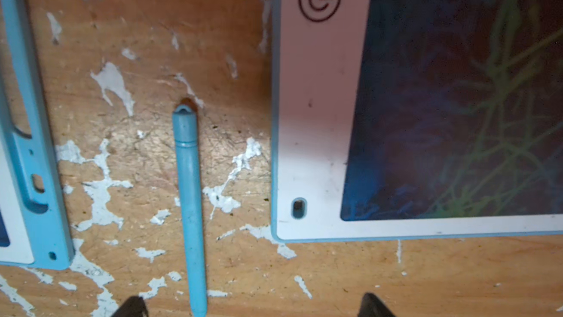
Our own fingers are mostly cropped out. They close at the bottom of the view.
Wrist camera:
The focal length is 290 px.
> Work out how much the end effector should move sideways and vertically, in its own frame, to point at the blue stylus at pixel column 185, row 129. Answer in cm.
left by 2.6 centimetres / up by 4.5 centimetres
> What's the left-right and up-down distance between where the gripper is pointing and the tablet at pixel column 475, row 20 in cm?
right by 7.1 centimetres / up by 8.0 centimetres
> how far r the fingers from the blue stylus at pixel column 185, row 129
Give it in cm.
6.4 centimetres
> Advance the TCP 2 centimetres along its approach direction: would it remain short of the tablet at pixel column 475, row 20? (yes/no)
yes
